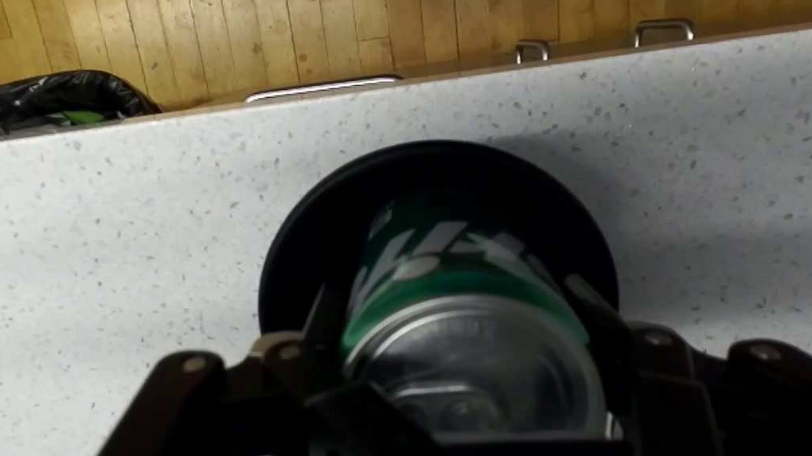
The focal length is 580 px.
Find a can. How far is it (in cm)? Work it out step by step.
Position in the image: (478, 346)
Edges: (346, 321), (573, 310)
Size in the image = sqrt((573 - 346)**2 + (321 - 310)**2) = 227 px
Real size ~ 5.3 cm
Distance = focal length * real size / size in the image = 580 * 5.3 / 227 = 13.5 cm
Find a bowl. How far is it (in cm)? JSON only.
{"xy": [307, 238], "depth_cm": 21.5}
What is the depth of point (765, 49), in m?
0.222
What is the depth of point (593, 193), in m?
0.246
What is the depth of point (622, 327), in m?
0.135
